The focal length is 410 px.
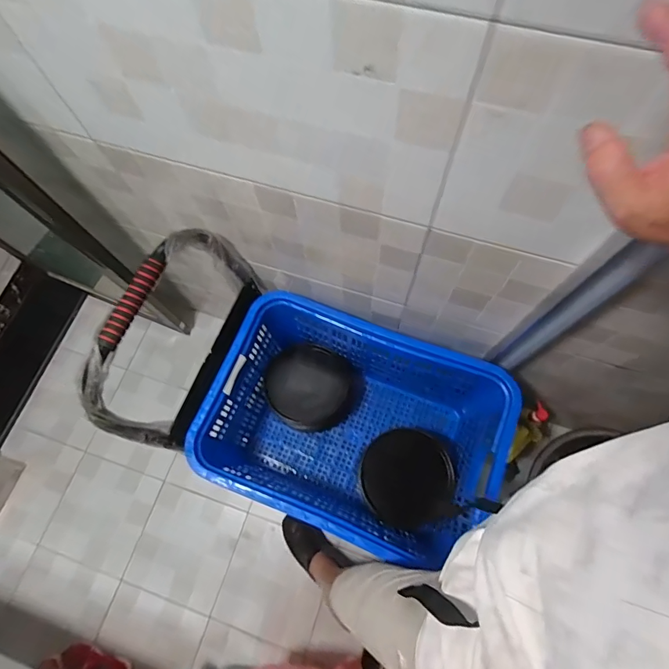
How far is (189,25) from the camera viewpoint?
0.432m

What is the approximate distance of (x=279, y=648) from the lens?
114.1cm

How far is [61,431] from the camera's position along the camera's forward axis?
1.377 m

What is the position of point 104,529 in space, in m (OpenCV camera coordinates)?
(-0.713, 0.605, 1.264)

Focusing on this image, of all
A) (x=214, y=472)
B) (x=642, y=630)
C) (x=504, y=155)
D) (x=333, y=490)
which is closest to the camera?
(x=642, y=630)

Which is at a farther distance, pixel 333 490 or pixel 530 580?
pixel 333 490

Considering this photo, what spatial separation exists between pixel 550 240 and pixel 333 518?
2.139 feet

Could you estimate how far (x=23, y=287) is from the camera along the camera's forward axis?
1528mm

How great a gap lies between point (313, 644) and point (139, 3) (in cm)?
142.5

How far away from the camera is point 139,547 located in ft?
4.129

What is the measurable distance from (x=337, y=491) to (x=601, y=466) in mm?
921

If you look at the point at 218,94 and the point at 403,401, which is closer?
the point at 218,94

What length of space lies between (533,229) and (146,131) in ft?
1.933

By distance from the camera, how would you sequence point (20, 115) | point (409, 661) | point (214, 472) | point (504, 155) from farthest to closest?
point (214, 472), point (20, 115), point (409, 661), point (504, 155)

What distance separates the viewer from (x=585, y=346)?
2.635ft

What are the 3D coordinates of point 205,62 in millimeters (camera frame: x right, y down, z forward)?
(-149, -315, 471)

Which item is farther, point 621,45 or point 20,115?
point 20,115

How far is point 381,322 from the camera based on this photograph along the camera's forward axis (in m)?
1.004

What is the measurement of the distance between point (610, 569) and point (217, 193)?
729mm

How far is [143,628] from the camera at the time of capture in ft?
3.857

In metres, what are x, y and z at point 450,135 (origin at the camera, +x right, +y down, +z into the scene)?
(0.133, -0.227, 0.463)

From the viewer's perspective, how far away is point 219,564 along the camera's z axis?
48.65 inches

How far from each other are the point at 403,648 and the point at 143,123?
82.7cm
